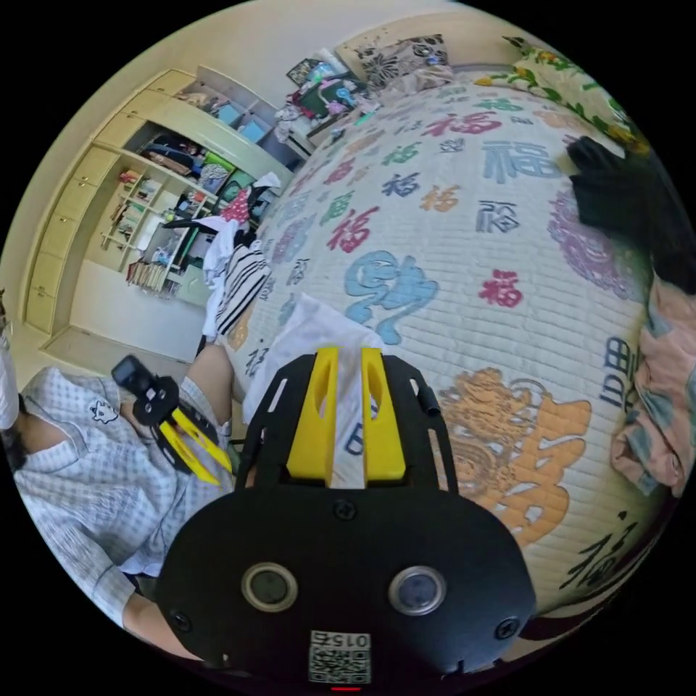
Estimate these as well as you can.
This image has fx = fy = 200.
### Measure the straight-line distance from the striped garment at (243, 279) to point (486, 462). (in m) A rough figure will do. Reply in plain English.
Measured in 3D, the distance from the striped garment at (243, 279) to point (486, 462) is 0.65 m.

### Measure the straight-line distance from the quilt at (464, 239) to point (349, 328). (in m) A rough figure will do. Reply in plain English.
Measured in 3D, the distance from the quilt at (464, 239) to point (349, 328) is 0.20 m.

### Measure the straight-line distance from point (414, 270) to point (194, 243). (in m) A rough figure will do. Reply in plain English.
Measured in 3D, the distance from point (414, 270) to point (194, 243) is 2.77 m.

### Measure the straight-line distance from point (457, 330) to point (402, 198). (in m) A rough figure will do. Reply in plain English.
Measured in 3D, the distance from point (457, 330) to point (402, 198) is 0.27 m.

